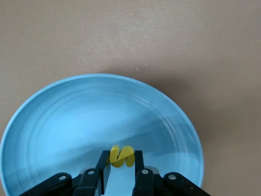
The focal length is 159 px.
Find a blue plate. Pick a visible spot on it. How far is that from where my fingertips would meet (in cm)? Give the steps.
Where the fingertips would meet: at (121, 159), depth ~ 16.4 cm
Blue plate: at (49, 123), depth ~ 16.3 cm
Forward = object depth - fingertip depth = 16.3 - 16.4 = -0.1 cm
Right of the fingertips ~ -7.5 cm
Down from the fingertips ~ -3.8 cm
Straight-line distance = sqrt(forward**2 + right**2 + down**2) = sqrt((-0.1)**2 + (-7.5)**2 + (-3.8)**2) = 8.4 cm
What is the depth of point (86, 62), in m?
0.156
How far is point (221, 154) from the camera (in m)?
0.179
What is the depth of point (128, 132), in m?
0.167
